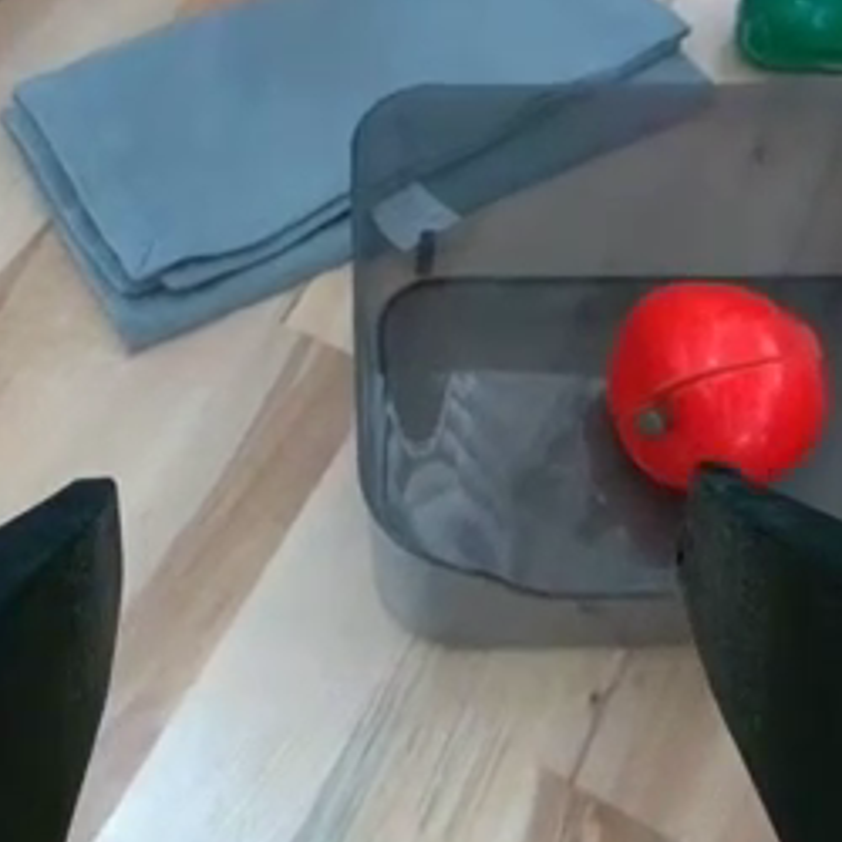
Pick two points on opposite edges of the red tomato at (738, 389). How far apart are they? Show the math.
True size: about 5.8 cm
Endpoints: (607, 389), (830, 389)
Size in pixels = 830 - 607 = 223 px
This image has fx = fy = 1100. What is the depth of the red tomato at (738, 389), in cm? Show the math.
Depth = focal length * true size / size in pixels = 1100 * 5.8 / 223 = 28.6 cm
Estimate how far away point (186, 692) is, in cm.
29.5
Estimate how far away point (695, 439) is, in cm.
28.7
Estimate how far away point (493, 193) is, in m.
0.339
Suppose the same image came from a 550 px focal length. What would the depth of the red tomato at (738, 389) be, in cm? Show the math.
Depth = focal length * true size / size in pixels = 550 * 5.8 / 223 = 14.3 cm
